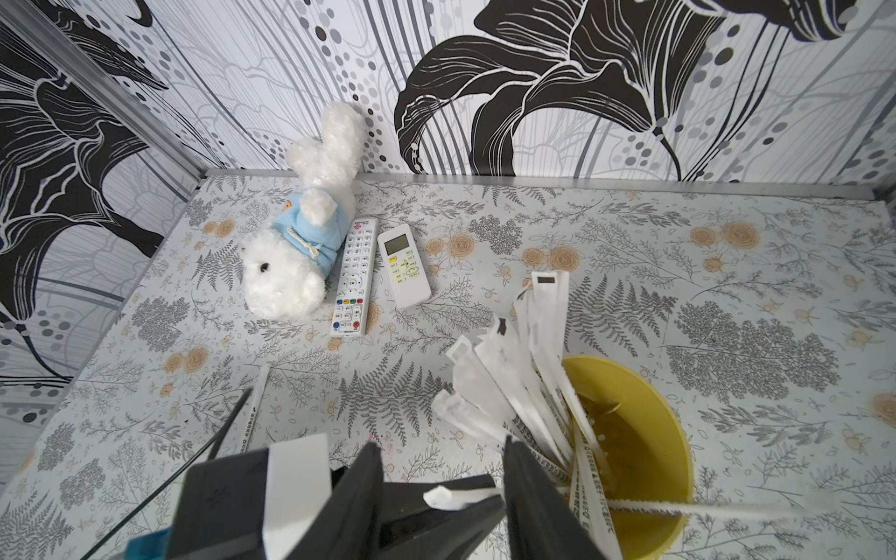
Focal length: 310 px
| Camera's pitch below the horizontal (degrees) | 61 |
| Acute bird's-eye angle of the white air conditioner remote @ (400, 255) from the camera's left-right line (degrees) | 71 |
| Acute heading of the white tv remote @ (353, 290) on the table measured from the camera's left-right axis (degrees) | 88 |
